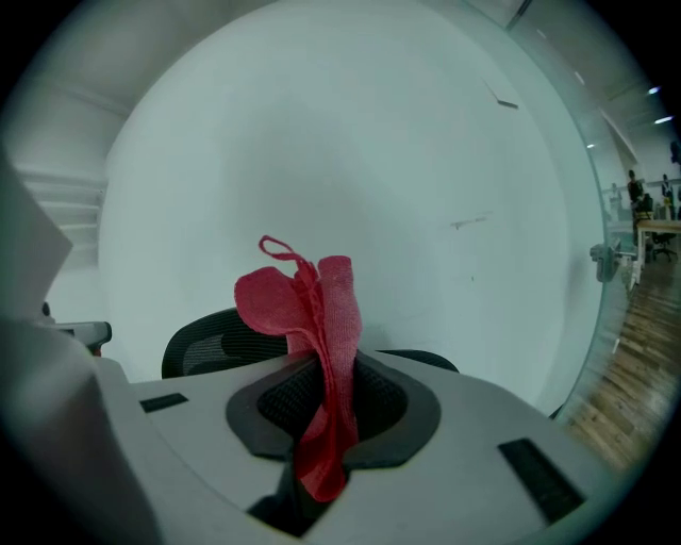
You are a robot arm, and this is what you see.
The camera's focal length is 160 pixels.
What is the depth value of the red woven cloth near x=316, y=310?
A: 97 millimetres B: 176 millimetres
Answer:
A
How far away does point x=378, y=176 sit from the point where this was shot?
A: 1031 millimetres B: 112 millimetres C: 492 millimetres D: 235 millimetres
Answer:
D
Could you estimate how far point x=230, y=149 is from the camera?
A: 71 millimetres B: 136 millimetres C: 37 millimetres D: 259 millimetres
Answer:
D
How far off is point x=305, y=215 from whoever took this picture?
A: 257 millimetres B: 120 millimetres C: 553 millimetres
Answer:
A
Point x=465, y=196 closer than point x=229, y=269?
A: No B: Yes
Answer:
B
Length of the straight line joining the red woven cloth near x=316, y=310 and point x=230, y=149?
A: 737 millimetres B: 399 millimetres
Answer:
B
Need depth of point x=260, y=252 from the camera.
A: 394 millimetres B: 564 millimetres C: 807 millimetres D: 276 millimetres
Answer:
D
